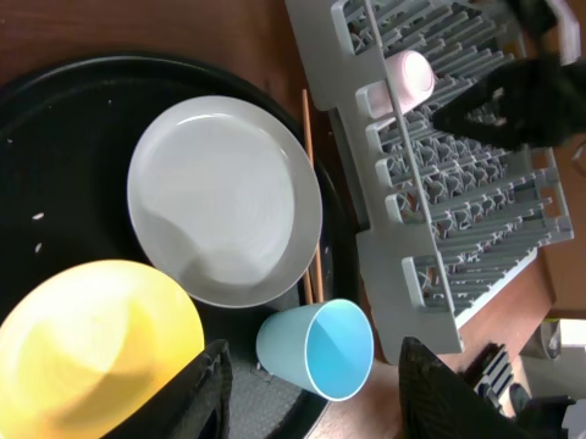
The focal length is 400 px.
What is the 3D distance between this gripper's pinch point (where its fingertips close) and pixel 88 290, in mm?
226

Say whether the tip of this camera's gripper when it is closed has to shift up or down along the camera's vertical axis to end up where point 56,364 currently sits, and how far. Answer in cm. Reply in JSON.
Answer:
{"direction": "down", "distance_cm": 6.0}

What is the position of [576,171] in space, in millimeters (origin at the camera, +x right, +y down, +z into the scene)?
(540, -92, 716)

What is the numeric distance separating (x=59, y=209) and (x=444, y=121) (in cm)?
30.5

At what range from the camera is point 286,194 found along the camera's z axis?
40.5 centimetres

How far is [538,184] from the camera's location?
0.712 meters

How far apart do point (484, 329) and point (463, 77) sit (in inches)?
17.12

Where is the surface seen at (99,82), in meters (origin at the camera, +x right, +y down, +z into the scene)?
(-0.148, -0.105, 0.313)

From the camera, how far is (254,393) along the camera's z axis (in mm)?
352

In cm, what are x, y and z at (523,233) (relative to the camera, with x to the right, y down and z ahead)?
(41.7, 2.5, 69.0)

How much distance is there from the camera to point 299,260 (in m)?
0.384

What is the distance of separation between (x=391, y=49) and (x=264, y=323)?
396mm

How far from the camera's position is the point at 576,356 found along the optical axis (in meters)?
2.137

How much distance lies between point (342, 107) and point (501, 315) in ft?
1.604

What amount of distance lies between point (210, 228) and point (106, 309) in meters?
0.103

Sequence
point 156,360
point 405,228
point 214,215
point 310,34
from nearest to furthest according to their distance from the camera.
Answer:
point 156,360, point 214,215, point 405,228, point 310,34

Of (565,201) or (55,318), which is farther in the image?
(565,201)

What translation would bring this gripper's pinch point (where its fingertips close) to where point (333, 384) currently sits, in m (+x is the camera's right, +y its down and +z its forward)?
(0.028, 0.100, 0.224)

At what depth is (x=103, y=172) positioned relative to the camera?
0.306 m

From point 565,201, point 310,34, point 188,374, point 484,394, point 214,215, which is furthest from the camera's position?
point 565,201

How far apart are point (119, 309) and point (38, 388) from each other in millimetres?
65

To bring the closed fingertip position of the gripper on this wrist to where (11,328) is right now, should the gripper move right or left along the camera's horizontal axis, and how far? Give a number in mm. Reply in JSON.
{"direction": "left", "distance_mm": 162}

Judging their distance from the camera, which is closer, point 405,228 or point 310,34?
point 405,228

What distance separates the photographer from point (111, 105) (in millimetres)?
317

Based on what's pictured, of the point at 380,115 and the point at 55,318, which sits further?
the point at 380,115

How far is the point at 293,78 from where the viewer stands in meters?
0.456

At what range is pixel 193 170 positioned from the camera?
0.348 meters
